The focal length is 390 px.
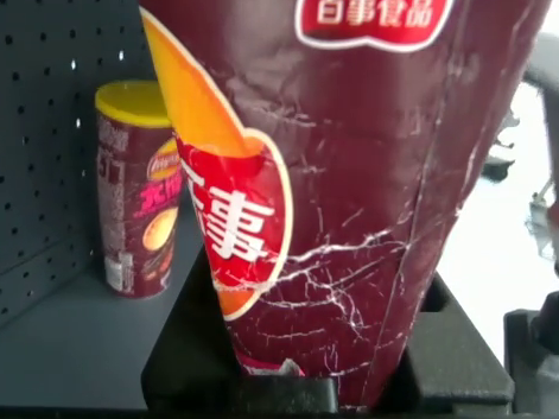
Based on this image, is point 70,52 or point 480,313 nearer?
point 70,52

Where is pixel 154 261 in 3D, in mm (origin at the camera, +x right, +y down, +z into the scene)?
(-123, 52, 390)

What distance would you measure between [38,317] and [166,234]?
0.142 meters

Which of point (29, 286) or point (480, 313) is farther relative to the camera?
point (480, 313)

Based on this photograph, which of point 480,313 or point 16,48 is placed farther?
point 480,313

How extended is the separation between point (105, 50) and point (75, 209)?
15.2 cm

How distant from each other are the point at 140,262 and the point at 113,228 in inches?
1.88

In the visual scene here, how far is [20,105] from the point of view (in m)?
0.295

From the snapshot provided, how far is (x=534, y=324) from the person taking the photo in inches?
22.11

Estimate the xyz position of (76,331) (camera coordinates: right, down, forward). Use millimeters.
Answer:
(-188, 114, 363)

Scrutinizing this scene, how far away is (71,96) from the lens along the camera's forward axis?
0.334 m

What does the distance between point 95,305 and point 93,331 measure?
3.3 centimetres

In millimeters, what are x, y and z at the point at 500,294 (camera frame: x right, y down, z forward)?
(354, 137, 636)

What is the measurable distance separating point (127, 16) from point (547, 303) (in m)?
0.618

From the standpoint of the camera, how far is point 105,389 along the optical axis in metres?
0.323

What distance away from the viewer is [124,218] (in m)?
0.345

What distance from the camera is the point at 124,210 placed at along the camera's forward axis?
0.340 metres

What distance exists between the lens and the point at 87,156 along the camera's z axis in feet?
1.224

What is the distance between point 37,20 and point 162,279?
251 millimetres

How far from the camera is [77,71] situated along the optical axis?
333 mm

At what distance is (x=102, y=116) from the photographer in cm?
29.8
